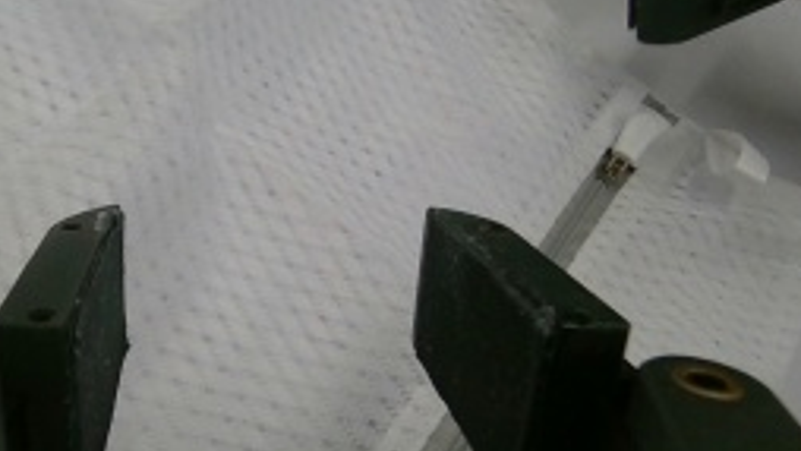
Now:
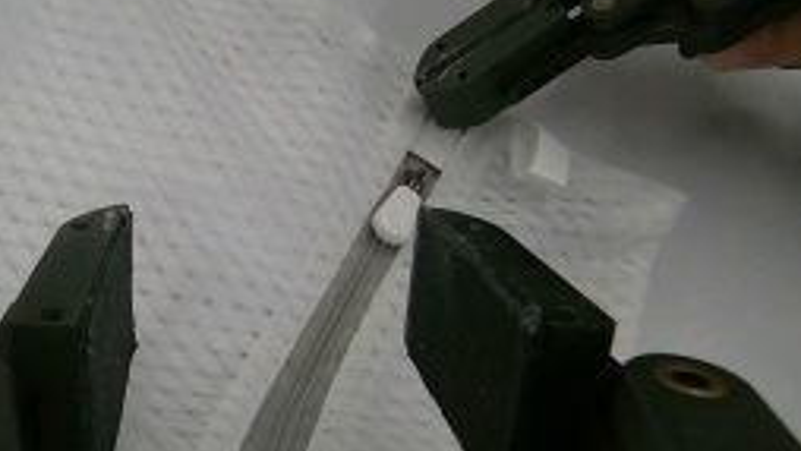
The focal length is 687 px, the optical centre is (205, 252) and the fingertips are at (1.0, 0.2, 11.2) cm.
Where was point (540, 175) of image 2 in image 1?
[743, 170]
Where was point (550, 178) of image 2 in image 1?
[751, 174]
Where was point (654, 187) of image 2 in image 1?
out of view
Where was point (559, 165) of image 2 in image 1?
[761, 167]
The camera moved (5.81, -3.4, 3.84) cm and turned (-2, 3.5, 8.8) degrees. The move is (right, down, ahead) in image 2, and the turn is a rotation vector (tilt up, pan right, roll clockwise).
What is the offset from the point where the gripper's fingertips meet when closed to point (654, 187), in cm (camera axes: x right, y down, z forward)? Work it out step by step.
Match in image 1: out of view, so can't triangulate
Depth by eye ≈ 21.5 cm
Right of the camera ≈ 14.2 cm
Down from the camera ≈ -2.1 cm
From the fingertips = (right, down, depth) - fingertips = (14.2, -2.1, 21.5) - (1.0, 0.2, 11.2) = (13.2, -2.3, 10.3) cm
Between the fingers? no
